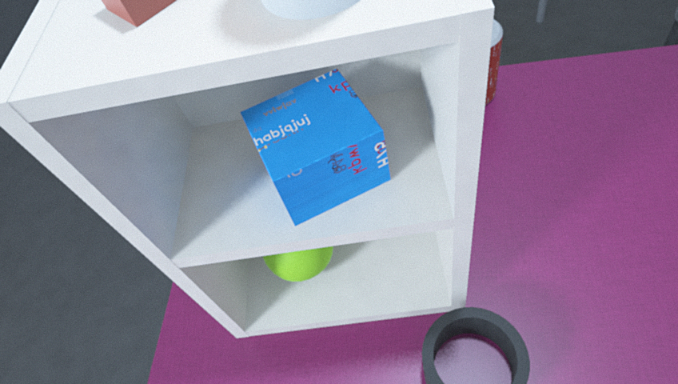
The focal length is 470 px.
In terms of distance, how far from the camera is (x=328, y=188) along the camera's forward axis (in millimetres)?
362

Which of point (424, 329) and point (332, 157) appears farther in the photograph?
point (424, 329)

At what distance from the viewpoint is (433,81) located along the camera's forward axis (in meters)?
0.350

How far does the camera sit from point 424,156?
0.398m

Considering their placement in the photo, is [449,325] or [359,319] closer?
[449,325]

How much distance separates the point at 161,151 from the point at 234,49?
0.198 meters

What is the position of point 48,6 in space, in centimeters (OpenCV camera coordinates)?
(-18.3, -11.7, 29.3)

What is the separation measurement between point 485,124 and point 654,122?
8.28 inches

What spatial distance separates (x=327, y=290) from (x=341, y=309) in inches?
1.13

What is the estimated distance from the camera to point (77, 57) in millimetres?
253

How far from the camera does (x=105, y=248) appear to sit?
60.80 inches

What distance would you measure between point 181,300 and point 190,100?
26.9 centimetres

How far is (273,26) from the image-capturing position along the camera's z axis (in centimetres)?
23.6

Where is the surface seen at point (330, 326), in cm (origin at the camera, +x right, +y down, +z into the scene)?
(-1.0, 15.2, 52.9)

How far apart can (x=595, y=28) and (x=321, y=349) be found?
1.726 meters

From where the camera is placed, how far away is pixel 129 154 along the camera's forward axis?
1.142 ft

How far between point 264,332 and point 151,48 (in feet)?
1.222

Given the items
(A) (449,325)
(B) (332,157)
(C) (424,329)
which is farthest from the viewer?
(C) (424,329)

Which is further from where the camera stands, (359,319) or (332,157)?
(359,319)

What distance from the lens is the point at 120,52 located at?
248 millimetres

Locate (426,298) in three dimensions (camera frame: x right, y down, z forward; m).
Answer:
(0.096, 0.116, 0.512)

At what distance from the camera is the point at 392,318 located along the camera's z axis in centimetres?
52.0

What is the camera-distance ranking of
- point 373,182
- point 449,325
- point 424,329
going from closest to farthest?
1. point 373,182
2. point 449,325
3. point 424,329
